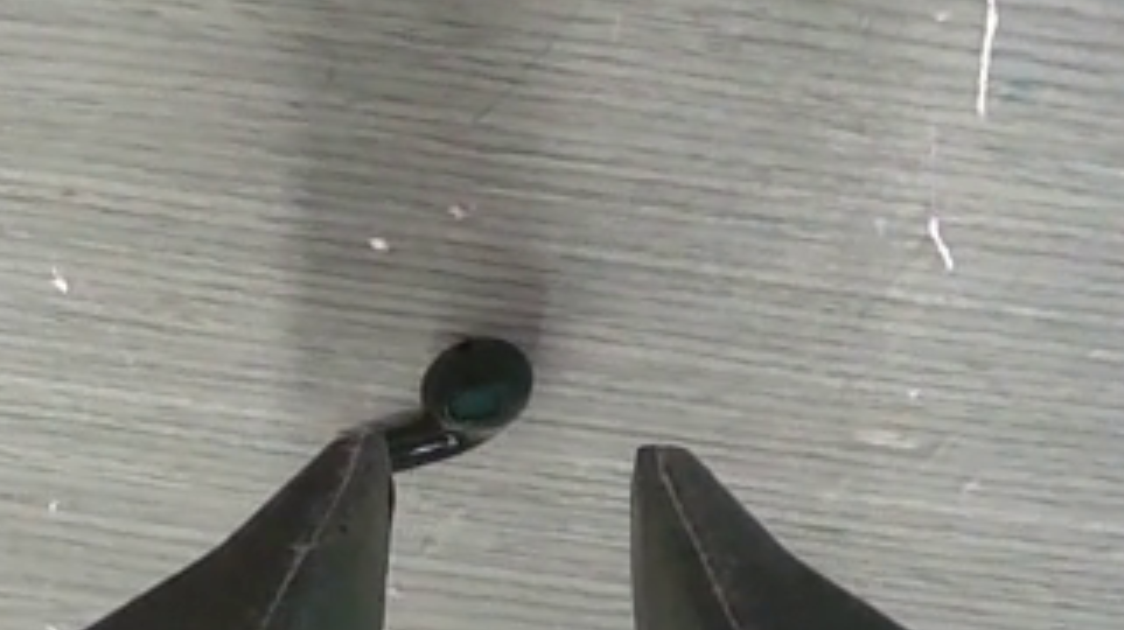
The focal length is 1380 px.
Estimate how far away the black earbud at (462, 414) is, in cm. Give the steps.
Real span ≈ 1.2 cm
Endpoints: (431, 368), (480, 441)
Apparent span = √((480 - 431)² + (441 - 368)²) = 88 px
Depth = focal length × real span / apparent span = 1380 × 1.2 / 88 = 18.8 cm
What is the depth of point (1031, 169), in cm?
18.6
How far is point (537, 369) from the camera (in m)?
0.195
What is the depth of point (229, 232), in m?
0.188
